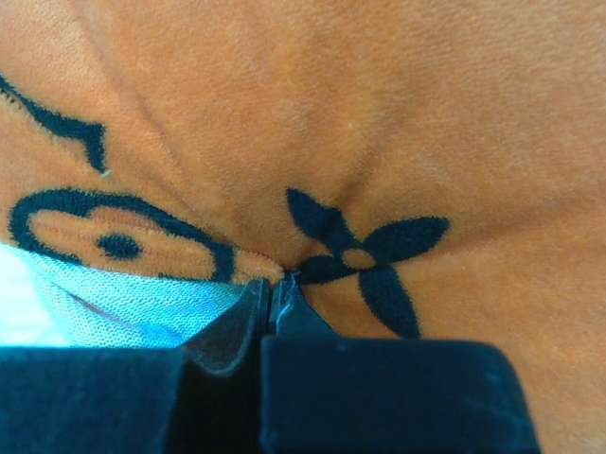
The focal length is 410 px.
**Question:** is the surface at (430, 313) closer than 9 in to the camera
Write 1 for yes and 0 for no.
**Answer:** 1

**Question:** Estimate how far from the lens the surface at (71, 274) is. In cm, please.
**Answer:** 13.7 cm.

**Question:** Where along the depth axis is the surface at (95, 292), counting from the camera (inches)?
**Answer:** 5.5 in.

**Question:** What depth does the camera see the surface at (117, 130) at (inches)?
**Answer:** 4.7 in.

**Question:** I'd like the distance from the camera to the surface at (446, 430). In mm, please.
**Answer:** 30 mm.

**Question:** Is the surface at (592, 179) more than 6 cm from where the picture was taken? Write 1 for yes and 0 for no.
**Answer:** 1

